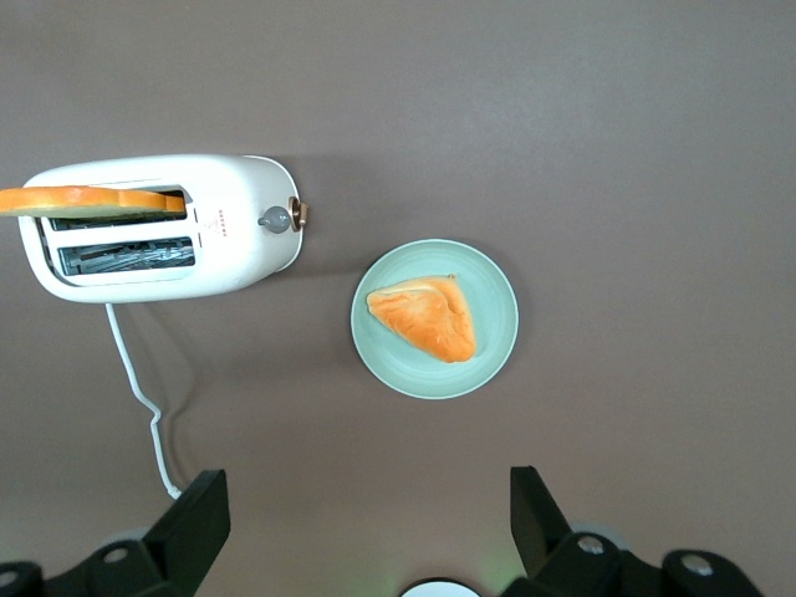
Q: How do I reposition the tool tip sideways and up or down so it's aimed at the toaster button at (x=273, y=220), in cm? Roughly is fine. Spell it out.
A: left by eleven centimetres and up by nine centimetres
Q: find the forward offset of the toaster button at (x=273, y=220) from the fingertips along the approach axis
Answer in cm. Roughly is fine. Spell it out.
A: twenty-eight centimetres
